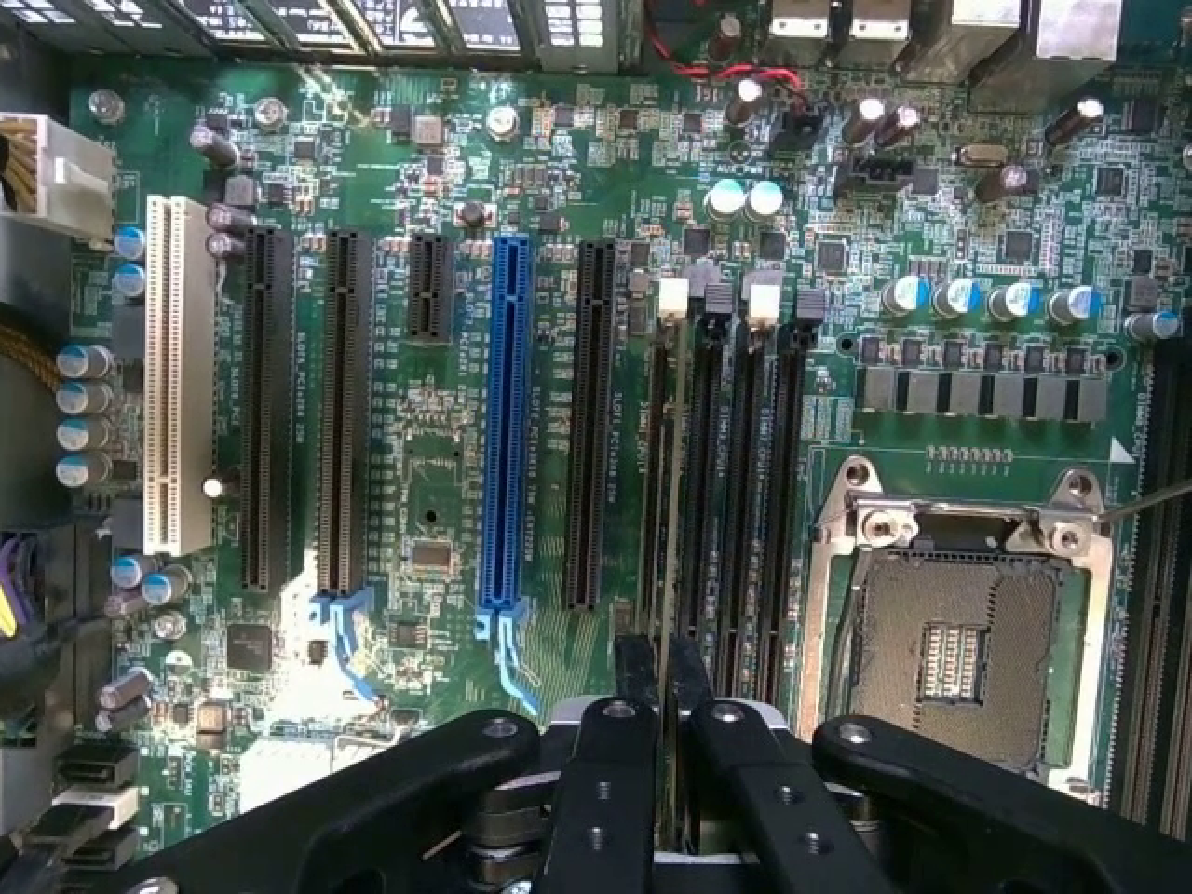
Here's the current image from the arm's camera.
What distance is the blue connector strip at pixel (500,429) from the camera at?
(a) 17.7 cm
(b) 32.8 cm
(a) 17.7 cm
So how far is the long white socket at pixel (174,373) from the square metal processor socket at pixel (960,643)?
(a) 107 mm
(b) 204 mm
(b) 204 mm
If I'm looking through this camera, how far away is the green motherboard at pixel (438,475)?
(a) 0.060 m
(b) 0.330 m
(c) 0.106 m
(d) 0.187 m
(d) 0.187 m
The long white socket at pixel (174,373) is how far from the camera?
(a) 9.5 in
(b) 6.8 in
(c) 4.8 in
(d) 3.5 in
(b) 6.8 in
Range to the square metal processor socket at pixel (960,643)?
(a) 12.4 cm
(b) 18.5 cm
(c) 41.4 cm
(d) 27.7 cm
(b) 18.5 cm
